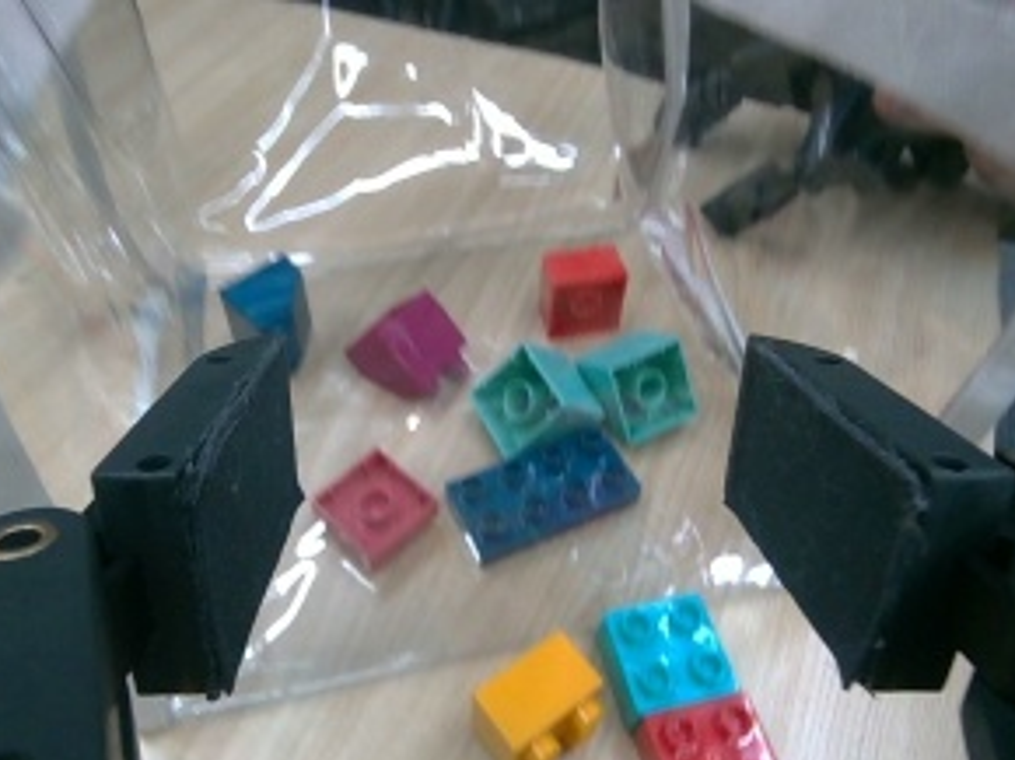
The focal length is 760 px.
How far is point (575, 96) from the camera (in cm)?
45.6
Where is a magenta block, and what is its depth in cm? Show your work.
Location: (404, 355)
Endpoints: (376, 381), (450, 321)
Apparent size = sqrt((450 - 376)**2 + (381 - 321)**2) = 95 px
Actual size ~ 3.8 cm
Distance = focal length * actual size / apparent size = 760 * 3.8 / 95 = 30.4 cm
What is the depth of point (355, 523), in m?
0.26
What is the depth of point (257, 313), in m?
0.29
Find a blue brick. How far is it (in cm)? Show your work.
Location: (565, 481)
Endpoints: (462, 525), (620, 459)
Apparent size = sqrt((620 - 462)**2 + (525 - 459)**2) = 171 px
Actual size ~ 6.1 cm
Distance = focal length * actual size / apparent size = 760 * 6.1 / 171 = 27.1 cm
